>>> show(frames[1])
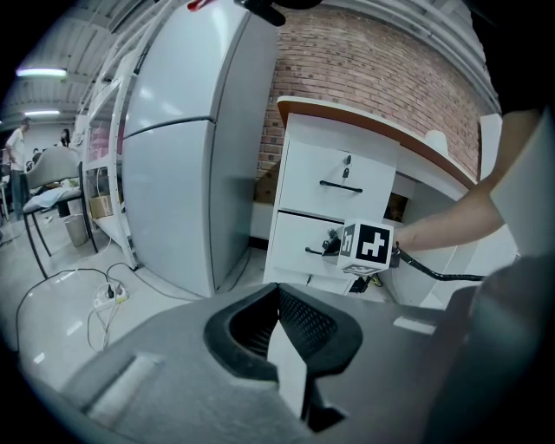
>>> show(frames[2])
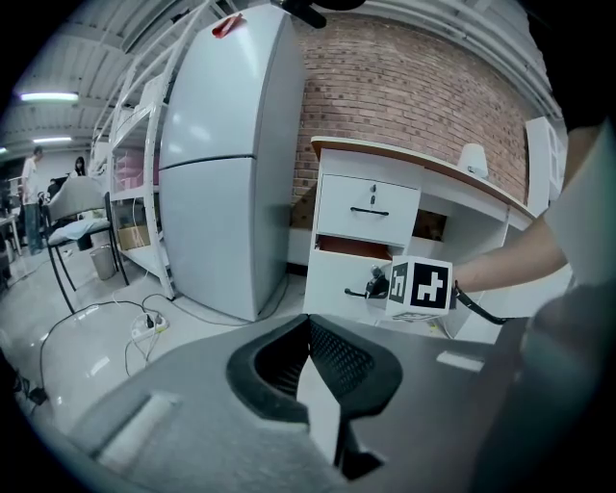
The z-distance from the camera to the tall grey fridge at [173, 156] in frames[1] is 30.5cm.
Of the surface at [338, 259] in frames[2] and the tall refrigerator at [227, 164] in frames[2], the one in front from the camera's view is the surface at [338, 259] in frames[2].
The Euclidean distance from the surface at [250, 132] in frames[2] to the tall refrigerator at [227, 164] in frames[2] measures 12.1cm.
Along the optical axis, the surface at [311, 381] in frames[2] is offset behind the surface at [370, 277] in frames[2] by 7.5cm.
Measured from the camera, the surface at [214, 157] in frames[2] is 39.1cm away.
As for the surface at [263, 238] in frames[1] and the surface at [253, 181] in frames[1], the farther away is the surface at [263, 238] in frames[1].
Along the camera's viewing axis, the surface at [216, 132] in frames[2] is 36.6cm out.
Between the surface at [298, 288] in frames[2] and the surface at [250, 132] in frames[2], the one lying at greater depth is the surface at [298, 288] in frames[2].
